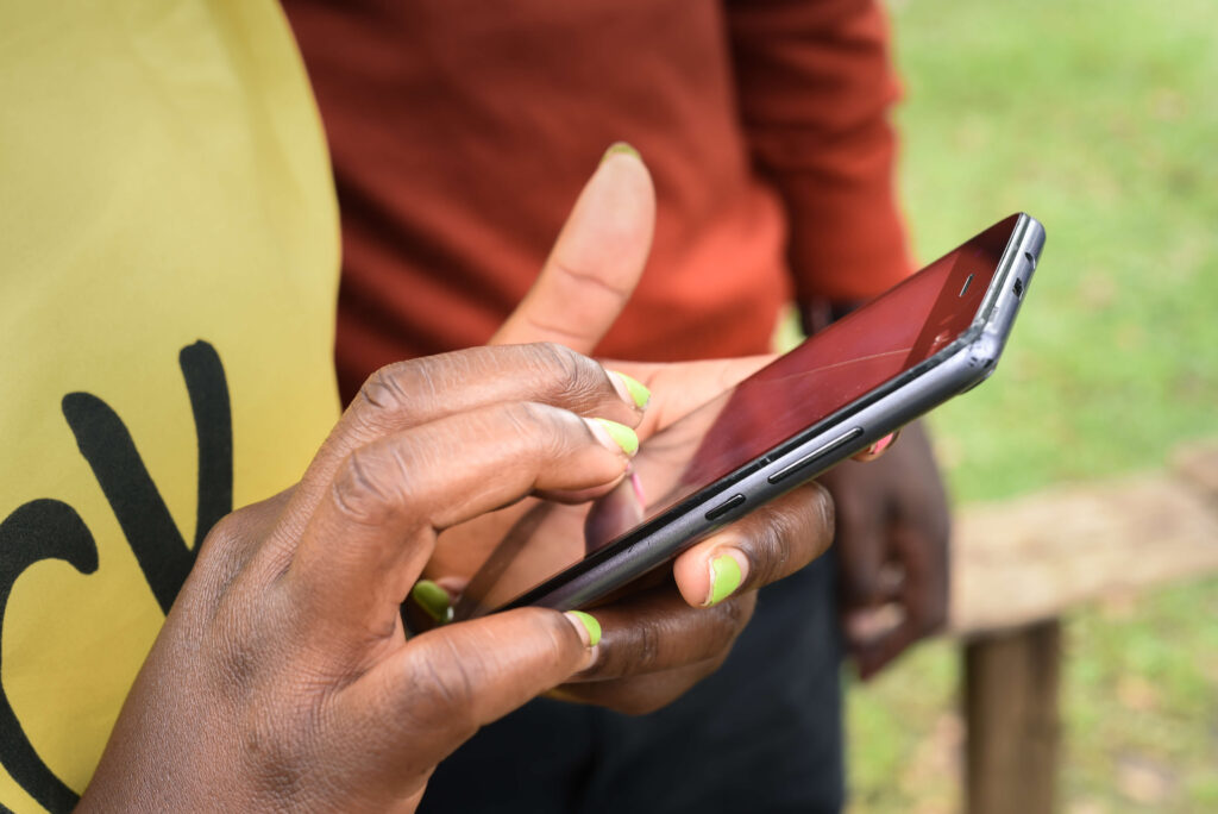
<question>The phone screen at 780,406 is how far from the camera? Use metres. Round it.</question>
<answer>0.30</answer>
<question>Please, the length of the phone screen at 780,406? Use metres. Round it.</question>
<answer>0.13</answer>
